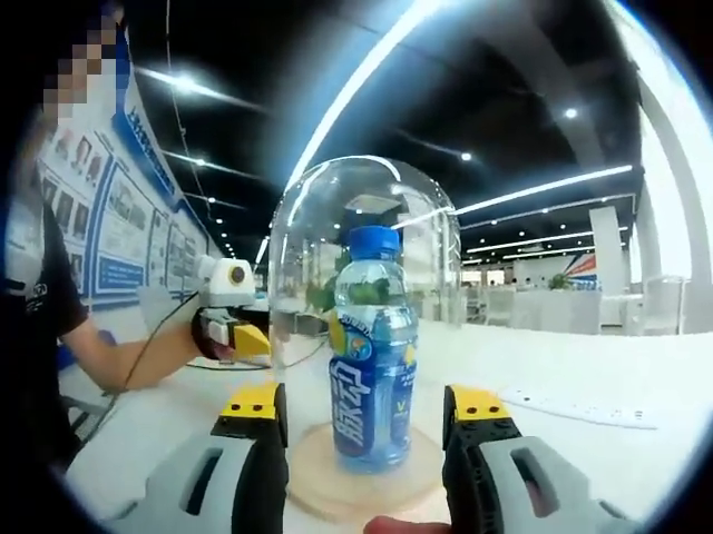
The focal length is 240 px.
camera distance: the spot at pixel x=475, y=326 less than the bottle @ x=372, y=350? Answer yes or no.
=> no
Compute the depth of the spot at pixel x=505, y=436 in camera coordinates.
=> about 5.6 centimeters
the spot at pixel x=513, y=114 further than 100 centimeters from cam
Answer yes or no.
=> yes
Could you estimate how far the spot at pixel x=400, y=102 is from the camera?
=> about 203.4 centimeters
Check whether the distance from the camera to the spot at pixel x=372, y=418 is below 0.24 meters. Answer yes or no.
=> yes
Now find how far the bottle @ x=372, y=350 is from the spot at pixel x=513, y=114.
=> about 303.0 centimeters
